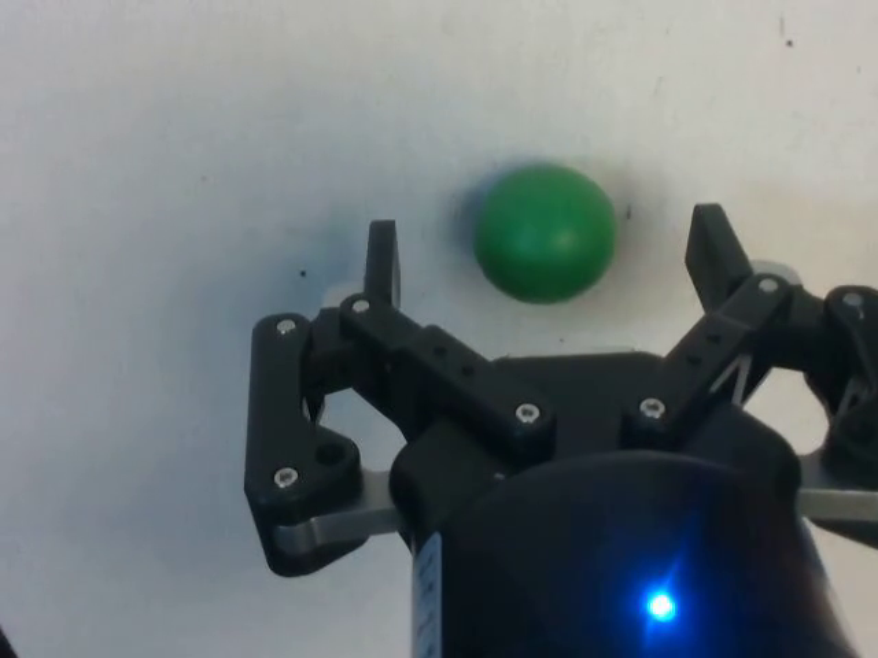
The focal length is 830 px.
The ball at x=543, y=230 less wide than 0.7 inches?
A) Yes
B) No
B
Could you estimate how far the ball at x=543, y=230 is from the camera?
A) 9.4 inches
B) 5.6 inches
C) 2.0 inches
D) 3.4 inches
A
